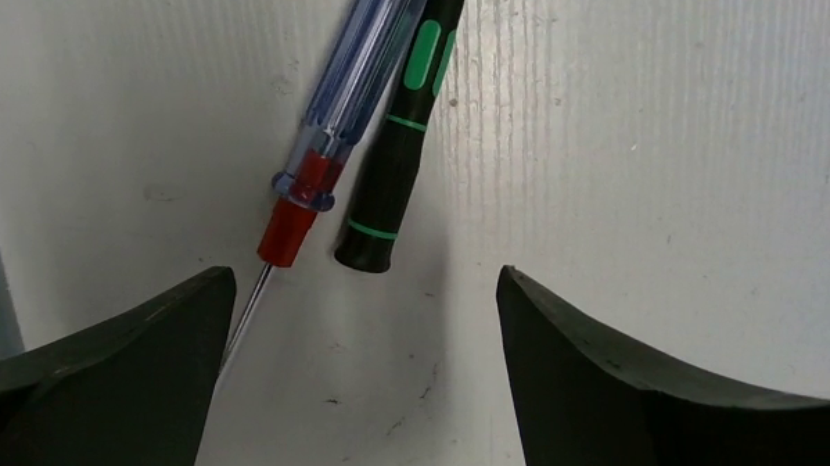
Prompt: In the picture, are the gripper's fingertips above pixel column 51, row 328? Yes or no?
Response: Yes

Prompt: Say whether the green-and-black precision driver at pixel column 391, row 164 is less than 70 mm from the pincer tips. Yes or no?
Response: Yes

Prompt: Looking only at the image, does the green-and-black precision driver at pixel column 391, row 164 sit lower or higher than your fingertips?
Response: Higher

